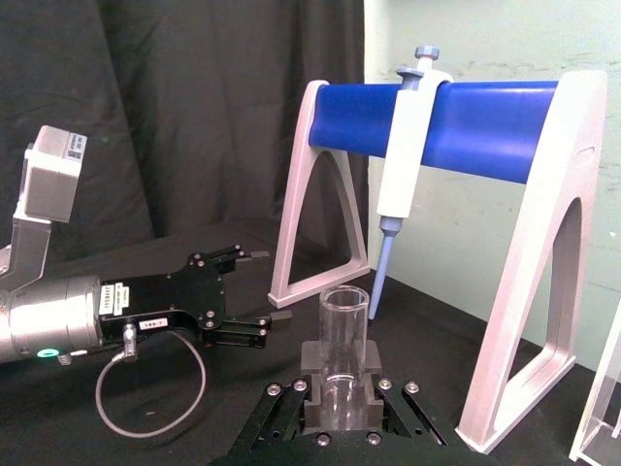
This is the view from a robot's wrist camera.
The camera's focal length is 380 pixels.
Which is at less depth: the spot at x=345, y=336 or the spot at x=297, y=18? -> The spot at x=345, y=336.
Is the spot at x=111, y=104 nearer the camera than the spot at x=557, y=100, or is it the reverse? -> The spot at x=557, y=100.
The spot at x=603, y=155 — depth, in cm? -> 56.3 cm.
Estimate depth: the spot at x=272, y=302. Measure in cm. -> 51.6 cm.
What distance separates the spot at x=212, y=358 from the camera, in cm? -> 41.9 cm.
